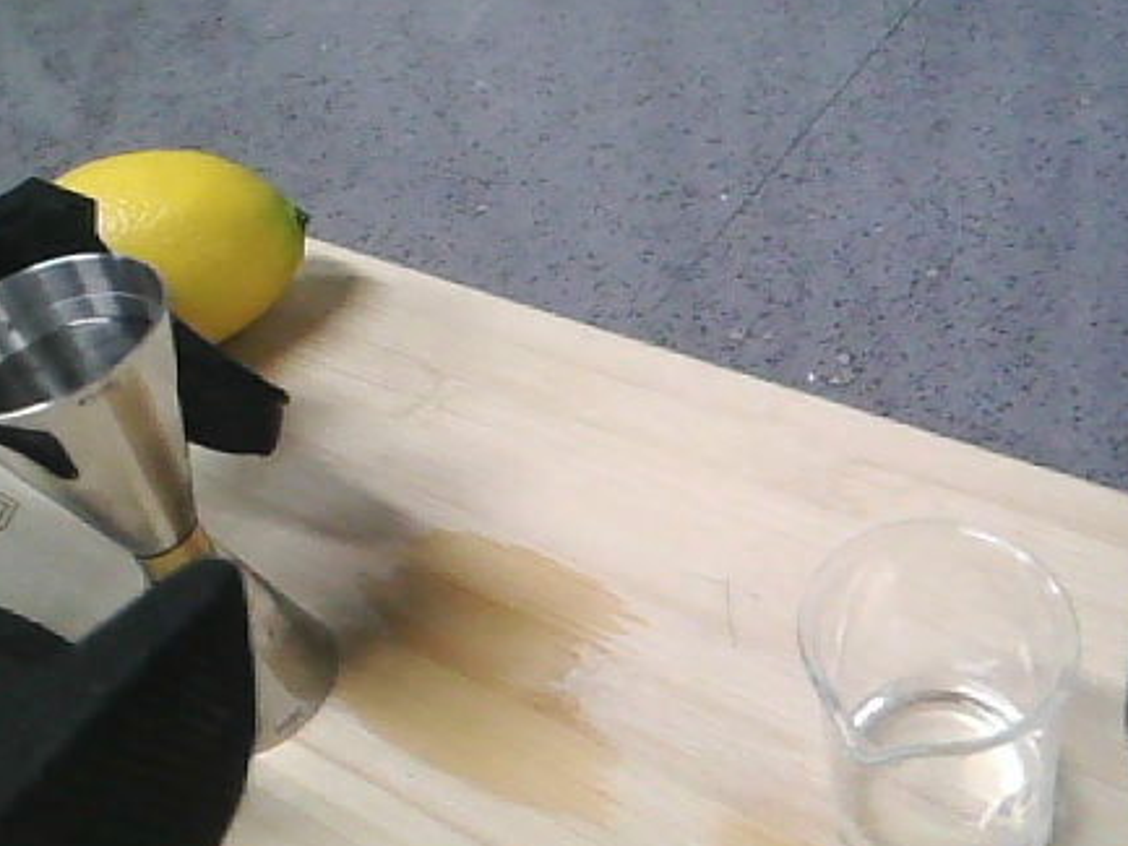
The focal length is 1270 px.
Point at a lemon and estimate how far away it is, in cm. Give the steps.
Location: (188, 212)
Opposite edges: (127, 154), (275, 297)
Span in the image = √((275 − 127)² + (297 − 154)²) = 206 px
Physical span ≈ 6.0 cm
Distance from the camera = focal length × physical span ÷ span in the image = 1270 × 6.0 ÷ 206 = 37.0 cm
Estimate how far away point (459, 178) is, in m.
0.506
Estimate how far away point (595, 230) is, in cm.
46.9
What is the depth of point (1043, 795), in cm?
23.9
